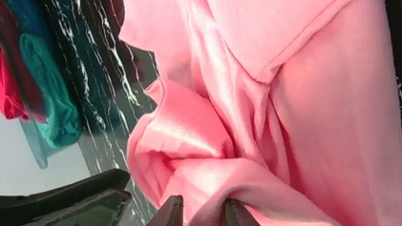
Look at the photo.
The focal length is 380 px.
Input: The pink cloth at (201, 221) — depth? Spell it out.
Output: Fifteen centimetres
